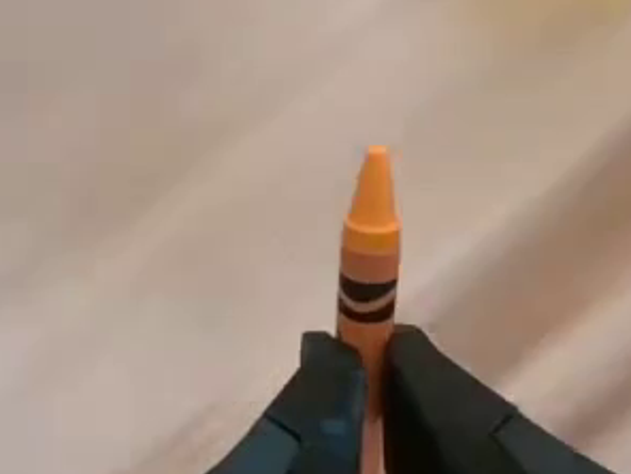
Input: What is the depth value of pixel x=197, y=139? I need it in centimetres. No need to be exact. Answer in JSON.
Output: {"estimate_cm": 16}
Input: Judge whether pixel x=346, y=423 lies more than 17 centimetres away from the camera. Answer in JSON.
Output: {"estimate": false}
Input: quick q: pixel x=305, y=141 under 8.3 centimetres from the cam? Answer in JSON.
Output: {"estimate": false}
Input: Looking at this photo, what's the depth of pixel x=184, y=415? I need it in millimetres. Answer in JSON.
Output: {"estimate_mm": 172}
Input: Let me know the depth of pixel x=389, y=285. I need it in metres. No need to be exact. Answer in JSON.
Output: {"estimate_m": 0.09}
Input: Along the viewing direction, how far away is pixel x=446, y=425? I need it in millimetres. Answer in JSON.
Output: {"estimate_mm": 72}
